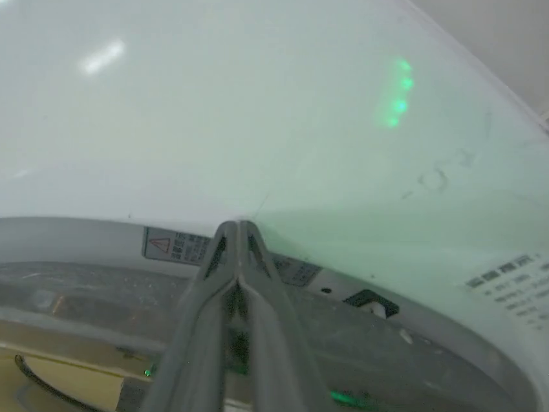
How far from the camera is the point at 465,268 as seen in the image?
103mm

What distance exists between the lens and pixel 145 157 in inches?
3.24

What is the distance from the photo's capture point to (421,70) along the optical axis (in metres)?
0.064

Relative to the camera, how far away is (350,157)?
0.257 ft

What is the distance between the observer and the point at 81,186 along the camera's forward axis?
3.62 inches

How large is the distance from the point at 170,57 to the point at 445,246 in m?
0.088

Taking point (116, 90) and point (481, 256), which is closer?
point (116, 90)

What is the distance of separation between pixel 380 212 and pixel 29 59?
9.4cm

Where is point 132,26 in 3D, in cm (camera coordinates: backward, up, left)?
(-6.0, 3.6, 2.8)

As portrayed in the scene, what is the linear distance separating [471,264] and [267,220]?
0.203 ft

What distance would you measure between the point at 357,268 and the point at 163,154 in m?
0.070

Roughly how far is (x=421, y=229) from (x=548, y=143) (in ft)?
0.108

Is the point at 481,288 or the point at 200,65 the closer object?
the point at 200,65

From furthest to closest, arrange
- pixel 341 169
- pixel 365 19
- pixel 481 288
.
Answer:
pixel 481 288, pixel 341 169, pixel 365 19

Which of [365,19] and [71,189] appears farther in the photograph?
[71,189]

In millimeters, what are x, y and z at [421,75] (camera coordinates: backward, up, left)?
(-65, 25, -28)

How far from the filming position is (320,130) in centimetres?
7.4

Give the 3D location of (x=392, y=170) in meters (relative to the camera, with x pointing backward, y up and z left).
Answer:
(-0.080, 0.008, -0.028)

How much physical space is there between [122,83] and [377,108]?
56 millimetres

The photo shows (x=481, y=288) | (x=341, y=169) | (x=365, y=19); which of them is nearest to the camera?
(x=365, y=19)

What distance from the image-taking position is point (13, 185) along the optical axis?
0.309ft

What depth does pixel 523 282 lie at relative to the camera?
4.12 inches

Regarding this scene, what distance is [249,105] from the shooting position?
70 millimetres
